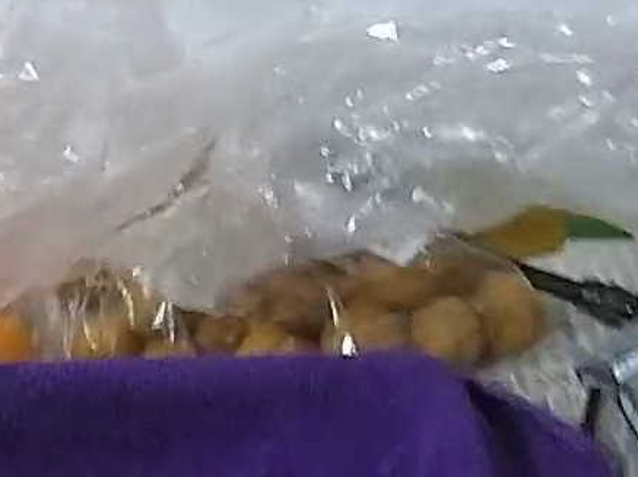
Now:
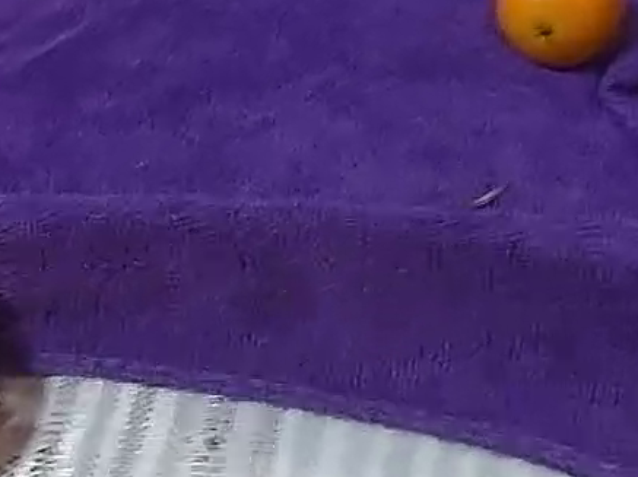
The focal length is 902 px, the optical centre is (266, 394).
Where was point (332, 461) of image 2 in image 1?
out of view
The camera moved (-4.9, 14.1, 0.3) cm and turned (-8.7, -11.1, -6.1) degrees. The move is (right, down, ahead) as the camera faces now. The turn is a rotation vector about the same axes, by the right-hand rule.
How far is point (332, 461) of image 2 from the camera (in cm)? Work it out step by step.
Match in image 1: out of view, so can't triangulate
Depth ≈ 15.0 cm
